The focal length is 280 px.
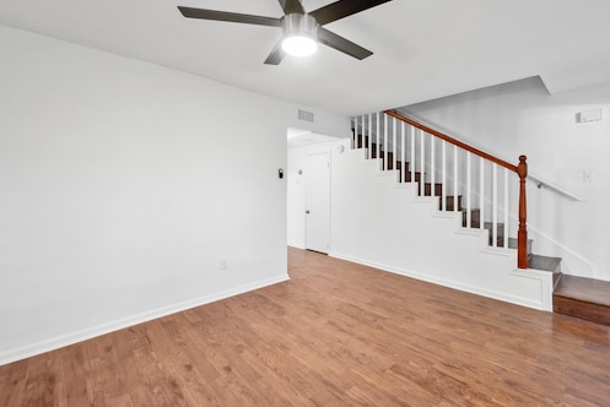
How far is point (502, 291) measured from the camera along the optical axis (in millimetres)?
3217

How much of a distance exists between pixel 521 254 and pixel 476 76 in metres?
2.07

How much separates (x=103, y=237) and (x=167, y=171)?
2.73ft

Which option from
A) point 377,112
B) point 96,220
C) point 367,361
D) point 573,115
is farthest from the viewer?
point 377,112

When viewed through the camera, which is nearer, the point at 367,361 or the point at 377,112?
the point at 367,361

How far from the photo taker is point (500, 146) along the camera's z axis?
3904 mm

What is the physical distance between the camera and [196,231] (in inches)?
131

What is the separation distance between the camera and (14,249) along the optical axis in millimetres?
2421

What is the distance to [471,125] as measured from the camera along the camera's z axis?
4.15 m

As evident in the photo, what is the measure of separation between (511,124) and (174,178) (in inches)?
177

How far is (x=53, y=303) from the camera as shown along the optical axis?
2583 mm

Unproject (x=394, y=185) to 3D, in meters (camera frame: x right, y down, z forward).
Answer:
(1.42, -0.30, 4.30)

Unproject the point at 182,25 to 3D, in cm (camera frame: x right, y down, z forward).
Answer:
(-93, -139, 217)

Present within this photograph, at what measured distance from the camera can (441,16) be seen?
6.24 ft

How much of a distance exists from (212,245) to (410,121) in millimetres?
3197

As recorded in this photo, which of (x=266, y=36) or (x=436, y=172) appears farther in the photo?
(x=436, y=172)

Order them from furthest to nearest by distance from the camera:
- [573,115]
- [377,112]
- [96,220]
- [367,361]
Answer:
1. [377,112]
2. [573,115]
3. [96,220]
4. [367,361]

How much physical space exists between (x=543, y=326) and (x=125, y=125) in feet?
14.6

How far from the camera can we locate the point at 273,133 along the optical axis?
3869 mm

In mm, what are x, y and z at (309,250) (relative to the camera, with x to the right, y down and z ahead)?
(141, 941, 5886)

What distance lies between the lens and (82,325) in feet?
8.89

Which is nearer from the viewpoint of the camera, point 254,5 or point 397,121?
point 254,5

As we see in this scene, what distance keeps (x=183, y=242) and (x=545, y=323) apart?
12.4 ft
